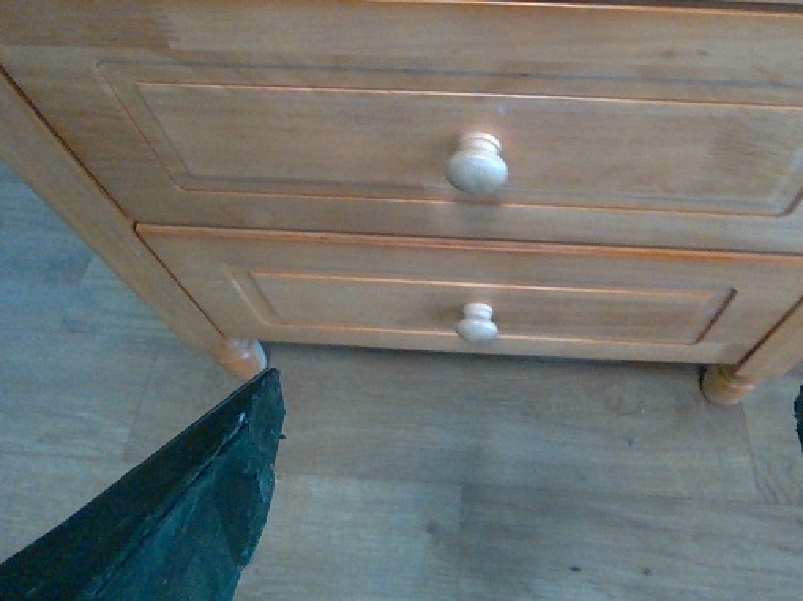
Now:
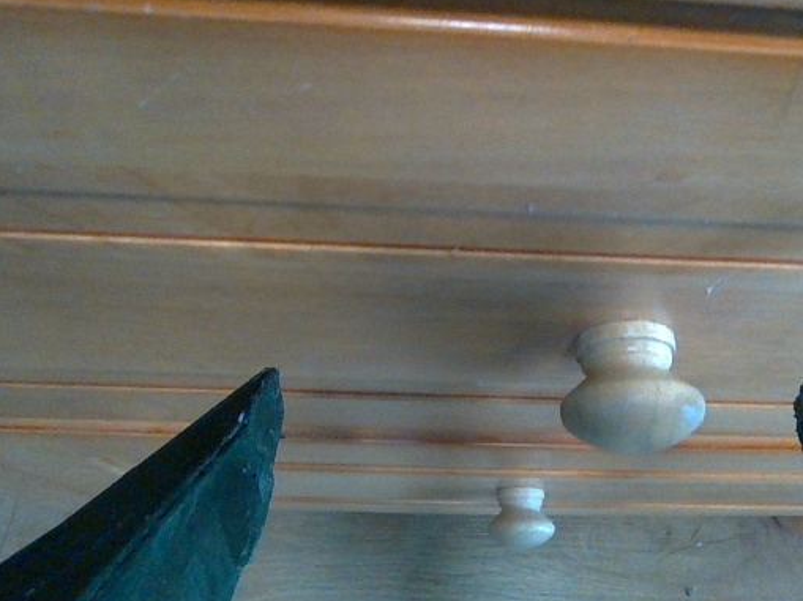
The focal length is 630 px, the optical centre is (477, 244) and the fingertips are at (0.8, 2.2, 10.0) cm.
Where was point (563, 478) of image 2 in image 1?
[500, 292]
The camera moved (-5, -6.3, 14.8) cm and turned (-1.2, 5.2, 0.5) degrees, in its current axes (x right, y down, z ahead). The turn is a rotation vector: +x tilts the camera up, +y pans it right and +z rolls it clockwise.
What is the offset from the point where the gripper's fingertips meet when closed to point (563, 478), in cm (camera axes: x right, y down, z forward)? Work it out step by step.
Same point in image 1: (500, 292)
Lens distortion: small
Corrected for the turn = (500, 292) rotated by (1.2, -5.2, -0.5) degrees = (443, 279)
Shift in y = 279 - 478 = -199 px
Pixels from centre = 279 - 244 = 35 px
Depth = (focal length * move down - pixels from centre * move ahead) / shift = (630 * (-6.3) - 35 * 14.8) / (-199) = (-3969 - 518) / (-199) = -4487 / (-199) = 22.5 cm
Right of the camera = (x - centre x) * depth / focal length = (563 - 477) * 22.5 / 630 = 3.1 cm
Down from the camera = (y - centre y) * depth / focal length = (478 - 244) * 22.5 / 630 = 8.4 cm
From the fingertips = (right, down, depth) - fingertips = (3.1, 8.4, 22.5) - (0.8, 2.2, 10.0) = (2.3, 6.2, 12.5) cm
Between the fingers? no
